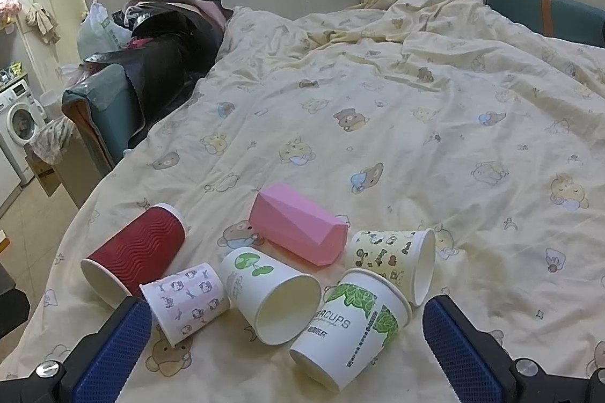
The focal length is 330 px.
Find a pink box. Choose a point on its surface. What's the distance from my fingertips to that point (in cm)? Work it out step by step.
Where the fingertips would meet: pixel (289, 296), depth ≈ 12.9 cm
Pink box: pixel (289, 219), depth ≈ 33.1 cm
Forward = object depth − fingertip depth = 33.1 − 12.9 = 20.2 cm
Right of the fingertips ≈ 0.2 cm
Down from the fingertips ≈ -2.2 cm
Straight-line distance = √(forward² + right² + down²) = √(20.2² + 0.2² + (-2.2)²) = 20.3 cm
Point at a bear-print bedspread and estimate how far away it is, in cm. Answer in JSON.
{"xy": [412, 108], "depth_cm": 53.7}
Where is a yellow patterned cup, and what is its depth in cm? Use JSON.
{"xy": [400, 256], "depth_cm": 25.9}
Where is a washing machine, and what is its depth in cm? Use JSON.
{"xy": [15, 115], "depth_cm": 196.2}
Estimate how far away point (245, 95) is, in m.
0.70
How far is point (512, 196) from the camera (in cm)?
32.9
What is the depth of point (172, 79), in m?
0.88
